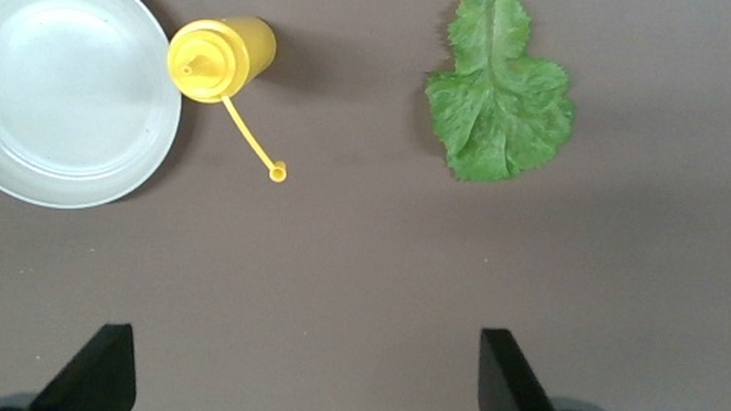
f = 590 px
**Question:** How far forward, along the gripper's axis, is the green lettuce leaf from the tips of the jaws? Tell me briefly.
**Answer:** Roughly 0.308 meters ahead of the tips.

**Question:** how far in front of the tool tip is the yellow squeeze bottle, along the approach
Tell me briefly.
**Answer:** Something like 0.172 meters.

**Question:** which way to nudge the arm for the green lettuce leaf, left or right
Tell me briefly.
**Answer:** Right, judging by the image.

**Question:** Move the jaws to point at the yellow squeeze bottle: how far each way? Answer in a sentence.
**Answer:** 0.061 meters to the left and 0.080 meters up should do it.

